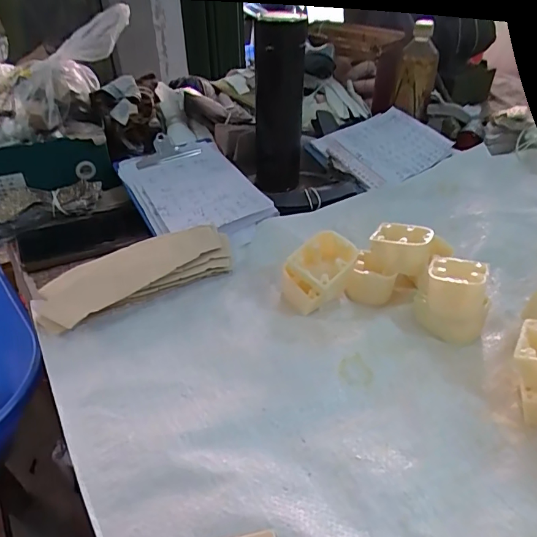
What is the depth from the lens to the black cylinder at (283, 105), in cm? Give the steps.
Edge pixels: (281, 19), (279, 192)
Physical size across the view ≈ 23.7 cm
Size in pixels = √((281 - 279)² + (192 - 19)²) = 173 px
Focal length ≈ 440 px
Depth = focal length · physical size / size in pixels = 440 · 23.7 / 173 = 60.3 cm
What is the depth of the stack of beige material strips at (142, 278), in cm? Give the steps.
Edge pixels: (32, 312), (228, 240)
Physical size across the view ≈ 21.3 cm
Size in pixels = √((228 - 32)² + (312 - 240)²) = 209 px
Depth = focal length · physical size / size in pixels = 440 · 21.3 / 209 = 44.8 cm
